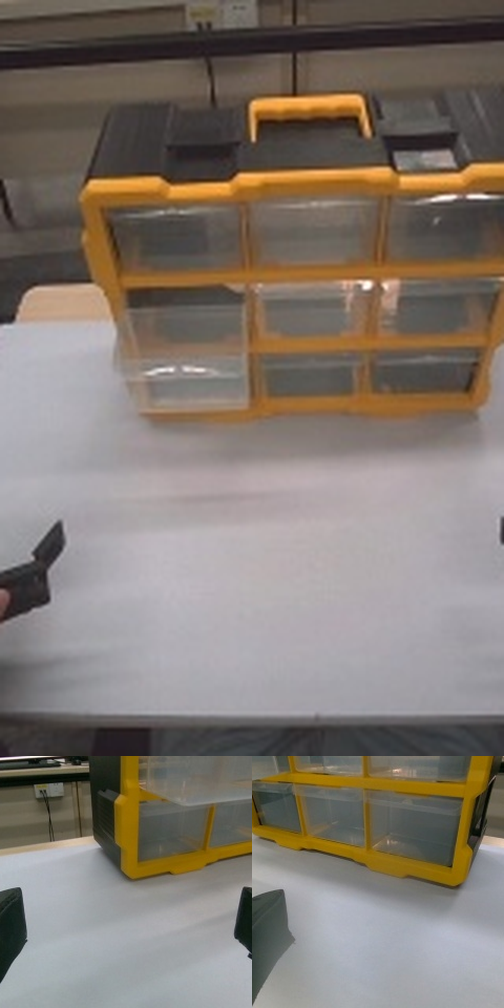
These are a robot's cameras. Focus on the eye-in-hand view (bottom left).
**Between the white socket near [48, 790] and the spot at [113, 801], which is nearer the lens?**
The spot at [113, 801] sits closer.

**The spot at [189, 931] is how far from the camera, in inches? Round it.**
It's roughly 9 inches from the lens.

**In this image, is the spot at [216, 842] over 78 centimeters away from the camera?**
Nope

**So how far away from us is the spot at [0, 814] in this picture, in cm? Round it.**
It's about 125 centimeters away.

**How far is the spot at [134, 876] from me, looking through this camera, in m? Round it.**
Roughly 0.31 meters from the viewpoint.

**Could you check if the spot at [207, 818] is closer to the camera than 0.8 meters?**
Yep

